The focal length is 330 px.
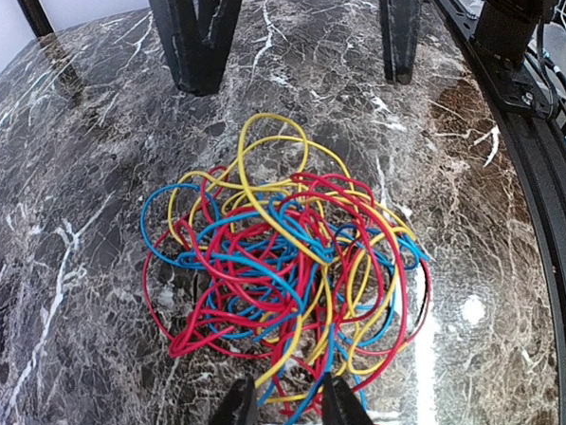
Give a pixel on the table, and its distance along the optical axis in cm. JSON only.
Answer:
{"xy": [72, 179], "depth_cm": 23.1}

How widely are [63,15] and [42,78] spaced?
0.283 metres

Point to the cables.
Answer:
[290, 274]

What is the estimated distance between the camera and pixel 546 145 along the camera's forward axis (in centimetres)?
22.5

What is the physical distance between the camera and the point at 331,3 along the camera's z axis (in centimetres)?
36.3

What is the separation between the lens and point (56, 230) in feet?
0.679

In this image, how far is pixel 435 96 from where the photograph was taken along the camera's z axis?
0.841 feet

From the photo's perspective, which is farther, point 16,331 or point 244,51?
point 244,51

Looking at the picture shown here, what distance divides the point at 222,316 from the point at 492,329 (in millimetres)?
154

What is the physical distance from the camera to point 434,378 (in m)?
0.145

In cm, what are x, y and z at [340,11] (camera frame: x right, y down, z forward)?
(7.2, -24.9, 34.8)

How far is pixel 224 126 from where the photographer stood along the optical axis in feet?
0.808

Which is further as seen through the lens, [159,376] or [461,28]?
[461,28]

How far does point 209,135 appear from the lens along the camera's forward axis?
24.3 centimetres

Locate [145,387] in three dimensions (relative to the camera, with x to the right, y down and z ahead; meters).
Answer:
(-0.076, 0.096, 0.151)

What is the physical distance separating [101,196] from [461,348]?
0.261 metres

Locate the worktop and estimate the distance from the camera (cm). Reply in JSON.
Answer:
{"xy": [72, 227], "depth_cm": 20.7}

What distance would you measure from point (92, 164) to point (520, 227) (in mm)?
333

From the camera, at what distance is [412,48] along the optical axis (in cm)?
6.2

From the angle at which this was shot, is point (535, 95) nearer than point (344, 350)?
No
